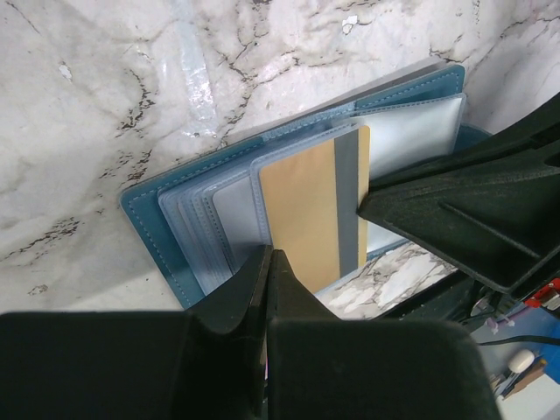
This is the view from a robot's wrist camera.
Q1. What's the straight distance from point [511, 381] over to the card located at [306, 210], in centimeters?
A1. About 77.1 centimeters apart.

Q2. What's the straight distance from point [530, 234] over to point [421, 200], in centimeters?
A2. About 5.3 centimeters apart.

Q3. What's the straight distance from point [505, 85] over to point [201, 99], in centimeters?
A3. About 17.9 centimeters apart.

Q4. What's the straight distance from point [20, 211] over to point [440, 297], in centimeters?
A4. About 32.3 centimeters apart.

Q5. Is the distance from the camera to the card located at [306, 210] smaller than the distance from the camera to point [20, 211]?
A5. No

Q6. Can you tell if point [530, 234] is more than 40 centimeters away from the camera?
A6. No

